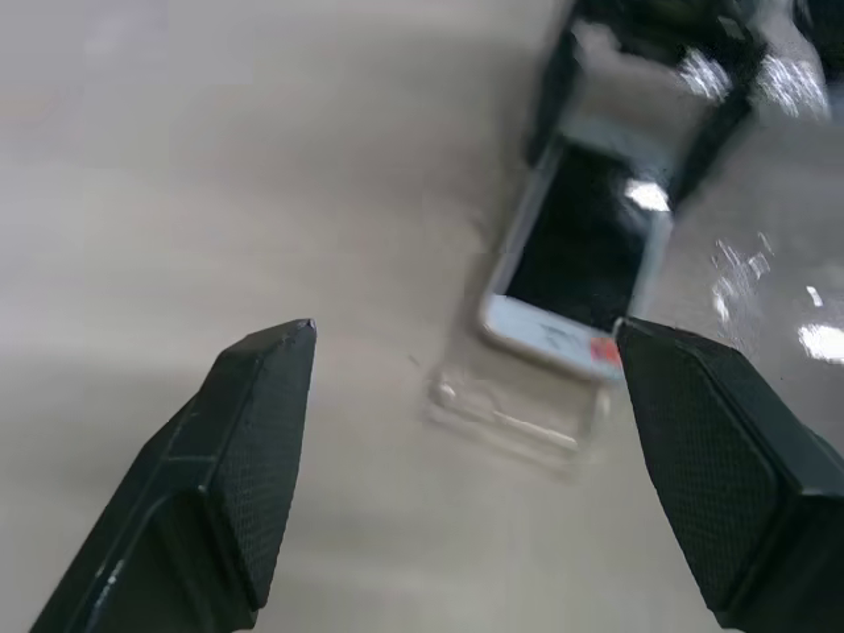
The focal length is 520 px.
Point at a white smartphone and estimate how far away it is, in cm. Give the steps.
Position in the image: (590, 231)
Endpoints: (516, 219), (655, 272)
Span in pixels = √((655 − 516)² + (272 − 219)²) = 149 px
Physical span ≈ 6.1 cm
Distance = focal length × physical span ÷ span in pixels = 520 × 6.1 ÷ 149 = 21.3 cm
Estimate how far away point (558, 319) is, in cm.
20.1
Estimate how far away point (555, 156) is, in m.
0.236
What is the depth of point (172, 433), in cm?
6.4
